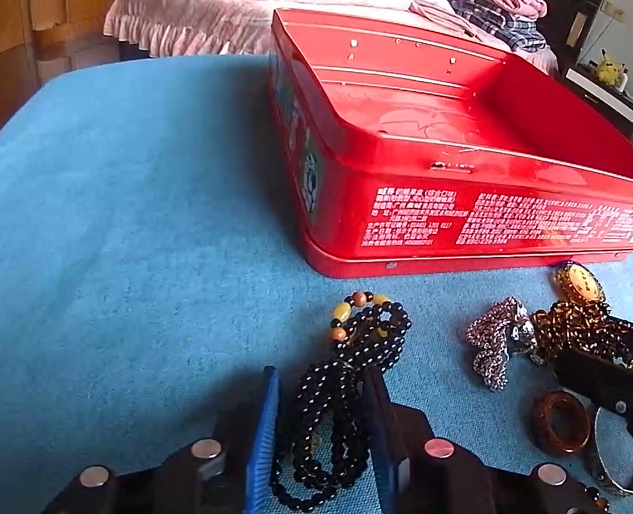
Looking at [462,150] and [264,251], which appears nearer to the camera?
[462,150]

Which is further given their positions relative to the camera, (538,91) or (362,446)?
(538,91)

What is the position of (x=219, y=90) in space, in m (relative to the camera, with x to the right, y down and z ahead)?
(-0.079, -0.137, 0.280)

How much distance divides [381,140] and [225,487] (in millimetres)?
103

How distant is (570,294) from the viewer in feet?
0.562

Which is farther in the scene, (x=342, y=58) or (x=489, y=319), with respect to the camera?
(x=342, y=58)

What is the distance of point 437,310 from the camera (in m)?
0.156

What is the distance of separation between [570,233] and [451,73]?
0.228 m

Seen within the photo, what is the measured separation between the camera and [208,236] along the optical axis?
0.167 m

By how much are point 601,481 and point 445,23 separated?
4.839 feet

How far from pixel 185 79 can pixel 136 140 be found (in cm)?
11.2

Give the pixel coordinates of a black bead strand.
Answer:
(340, 403)

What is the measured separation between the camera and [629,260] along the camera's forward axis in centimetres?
21.5

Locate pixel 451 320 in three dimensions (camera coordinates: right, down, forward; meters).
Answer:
(0.058, 0.027, 0.153)

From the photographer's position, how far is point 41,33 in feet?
6.710

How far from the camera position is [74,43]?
87.88 inches

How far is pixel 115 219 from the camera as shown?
0.168m

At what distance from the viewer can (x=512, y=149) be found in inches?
11.47
